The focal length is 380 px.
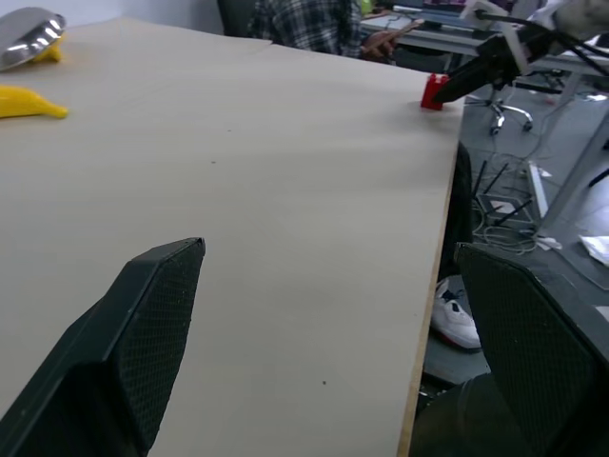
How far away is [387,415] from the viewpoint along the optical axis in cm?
17.3

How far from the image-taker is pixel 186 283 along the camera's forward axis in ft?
0.29

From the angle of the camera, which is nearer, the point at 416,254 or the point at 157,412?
the point at 157,412

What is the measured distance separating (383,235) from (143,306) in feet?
0.78

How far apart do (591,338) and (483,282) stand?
0.100ft

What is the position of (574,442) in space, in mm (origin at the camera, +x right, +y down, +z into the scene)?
(45, 35, 61)

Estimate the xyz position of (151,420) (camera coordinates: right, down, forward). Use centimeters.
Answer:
(-2.8, 3.5, 6.8)

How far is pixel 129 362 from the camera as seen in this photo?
0.200 feet

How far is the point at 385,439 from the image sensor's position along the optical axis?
6.44 inches

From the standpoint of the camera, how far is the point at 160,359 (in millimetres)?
72

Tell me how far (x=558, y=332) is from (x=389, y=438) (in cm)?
12.5

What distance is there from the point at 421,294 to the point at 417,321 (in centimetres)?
2.3

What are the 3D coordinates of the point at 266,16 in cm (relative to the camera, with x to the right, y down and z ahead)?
(-8.9, -51.1, 89.2)

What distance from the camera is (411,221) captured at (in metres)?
0.30

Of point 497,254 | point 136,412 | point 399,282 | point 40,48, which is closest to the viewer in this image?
point 136,412

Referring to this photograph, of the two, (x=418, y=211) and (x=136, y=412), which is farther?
(x=418, y=211)

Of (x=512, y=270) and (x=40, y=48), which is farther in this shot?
(x=40, y=48)

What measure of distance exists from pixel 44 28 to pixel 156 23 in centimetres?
43.9

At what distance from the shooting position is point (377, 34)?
1.01 m

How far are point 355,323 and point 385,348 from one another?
0.073ft

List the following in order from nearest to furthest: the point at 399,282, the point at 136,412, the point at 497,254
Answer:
the point at 136,412
the point at 497,254
the point at 399,282

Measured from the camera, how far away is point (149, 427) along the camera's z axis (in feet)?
0.22

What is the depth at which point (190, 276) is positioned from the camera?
3.67 inches
